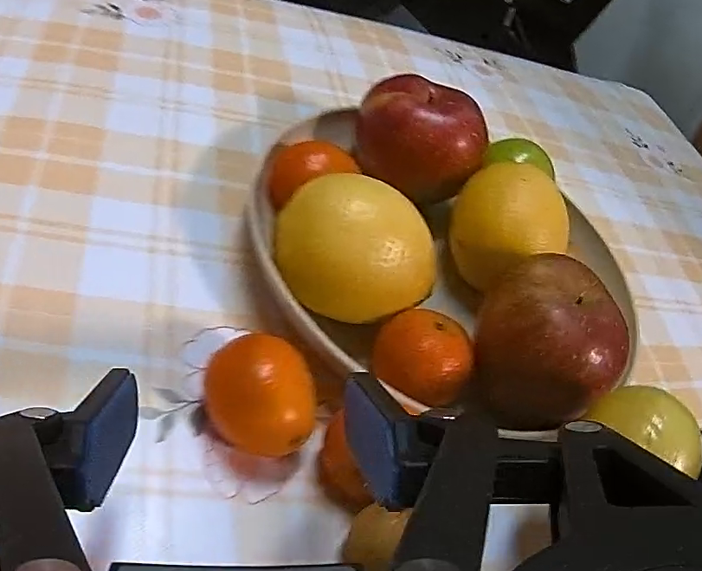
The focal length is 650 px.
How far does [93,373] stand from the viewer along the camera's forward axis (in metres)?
0.206

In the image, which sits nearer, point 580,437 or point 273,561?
point 580,437

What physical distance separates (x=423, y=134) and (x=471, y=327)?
0.088 m

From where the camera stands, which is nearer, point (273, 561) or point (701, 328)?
point (273, 561)

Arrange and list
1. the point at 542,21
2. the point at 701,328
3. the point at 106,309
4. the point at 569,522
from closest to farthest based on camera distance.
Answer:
the point at 569,522
the point at 106,309
the point at 701,328
the point at 542,21

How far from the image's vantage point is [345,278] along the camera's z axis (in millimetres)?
228

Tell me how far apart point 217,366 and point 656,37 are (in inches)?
55.22

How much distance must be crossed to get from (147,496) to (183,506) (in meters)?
0.012

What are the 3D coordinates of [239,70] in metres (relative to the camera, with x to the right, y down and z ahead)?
(-0.065, -0.128, 0.368)

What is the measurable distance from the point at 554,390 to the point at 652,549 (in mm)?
163

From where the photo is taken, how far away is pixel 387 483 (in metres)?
0.110

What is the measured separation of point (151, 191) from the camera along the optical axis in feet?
0.898

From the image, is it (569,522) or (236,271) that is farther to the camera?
(236,271)

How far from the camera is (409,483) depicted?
0.106 meters

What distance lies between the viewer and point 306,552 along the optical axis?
0.640 feet

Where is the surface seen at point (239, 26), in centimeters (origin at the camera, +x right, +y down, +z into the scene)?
(-7.2, -17.4, 40.7)

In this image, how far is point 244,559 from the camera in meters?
0.186

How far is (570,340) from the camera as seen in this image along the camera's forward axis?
219 mm

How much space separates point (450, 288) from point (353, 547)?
14.0cm

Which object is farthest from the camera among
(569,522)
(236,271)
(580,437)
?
(236,271)

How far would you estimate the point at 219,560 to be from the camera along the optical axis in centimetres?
18.2

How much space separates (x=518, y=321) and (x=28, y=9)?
0.335 meters

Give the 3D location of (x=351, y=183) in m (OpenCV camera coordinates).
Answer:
(0.001, -0.037, 0.236)
